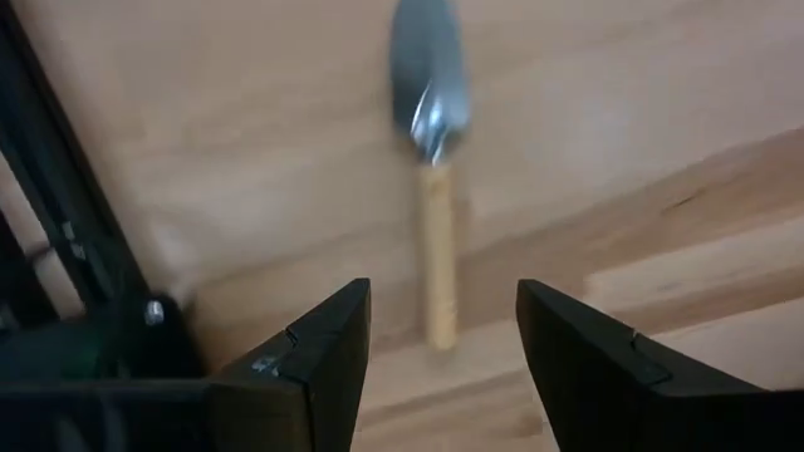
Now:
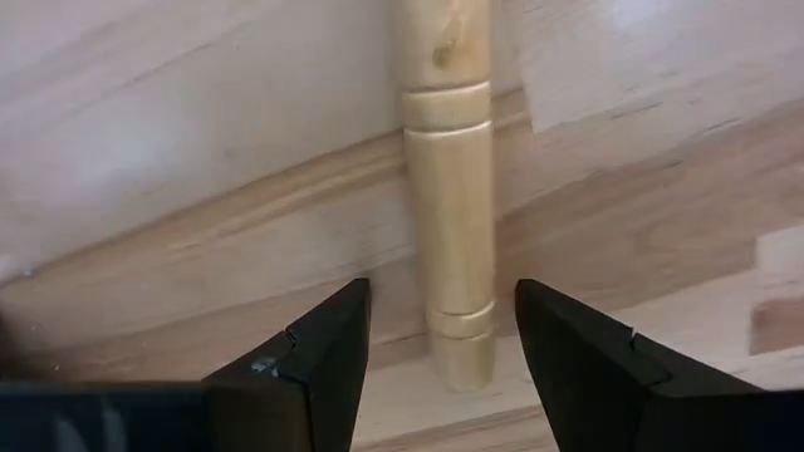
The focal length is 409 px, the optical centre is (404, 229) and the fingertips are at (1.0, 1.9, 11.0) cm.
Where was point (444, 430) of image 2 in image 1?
[432, 397]
